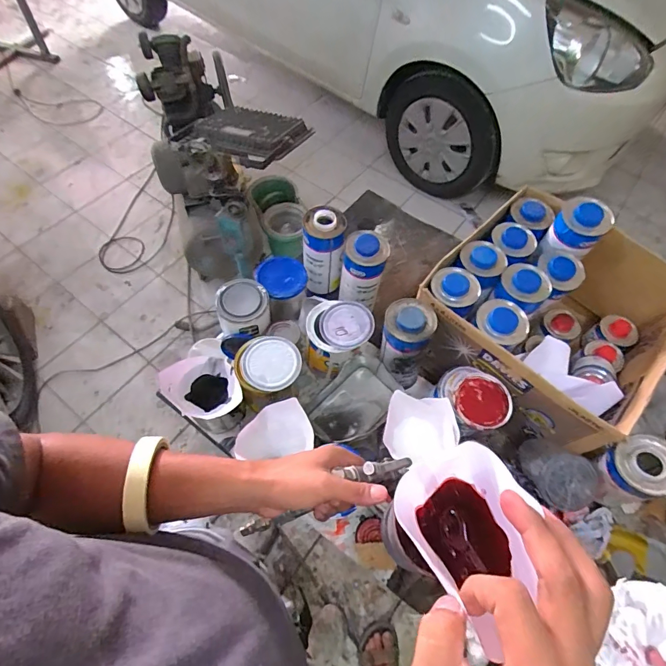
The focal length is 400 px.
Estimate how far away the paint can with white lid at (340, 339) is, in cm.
75.6
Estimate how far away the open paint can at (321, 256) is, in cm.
83.0
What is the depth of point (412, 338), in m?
0.678
